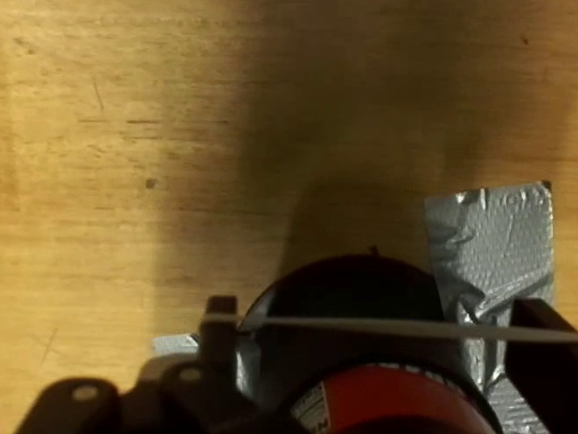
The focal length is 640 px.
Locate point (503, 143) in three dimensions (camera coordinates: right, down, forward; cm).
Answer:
(8.2, -2.8, 24.9)

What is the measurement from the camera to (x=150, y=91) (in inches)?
9.47

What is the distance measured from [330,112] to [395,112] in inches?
0.96

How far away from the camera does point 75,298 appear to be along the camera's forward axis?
259 millimetres

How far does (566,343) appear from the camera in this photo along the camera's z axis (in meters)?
0.14

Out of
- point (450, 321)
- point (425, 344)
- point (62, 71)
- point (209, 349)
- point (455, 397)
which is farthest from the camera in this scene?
point (450, 321)

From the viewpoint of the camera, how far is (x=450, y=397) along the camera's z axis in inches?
7.37

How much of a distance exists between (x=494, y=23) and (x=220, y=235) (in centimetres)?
12.9

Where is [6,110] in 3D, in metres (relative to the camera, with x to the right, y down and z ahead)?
(-0.108, -0.041, 0.241)

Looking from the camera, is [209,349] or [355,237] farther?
[355,237]

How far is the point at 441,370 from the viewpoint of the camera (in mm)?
201

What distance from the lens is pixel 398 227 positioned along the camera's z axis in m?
0.26

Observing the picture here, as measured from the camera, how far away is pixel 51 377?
0.27 metres

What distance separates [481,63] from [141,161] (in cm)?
13.3

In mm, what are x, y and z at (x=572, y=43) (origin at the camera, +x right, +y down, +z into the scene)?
(103, -63, 241)

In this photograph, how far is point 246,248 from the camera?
0.26 metres

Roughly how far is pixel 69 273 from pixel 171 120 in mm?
76

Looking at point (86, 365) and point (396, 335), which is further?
point (86, 365)

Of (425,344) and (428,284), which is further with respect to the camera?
(428,284)

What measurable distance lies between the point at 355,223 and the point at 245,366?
75 mm

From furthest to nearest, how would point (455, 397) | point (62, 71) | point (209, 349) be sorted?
point (62, 71) → point (455, 397) → point (209, 349)

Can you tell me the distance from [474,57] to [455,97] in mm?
16

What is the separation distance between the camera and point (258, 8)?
234 millimetres
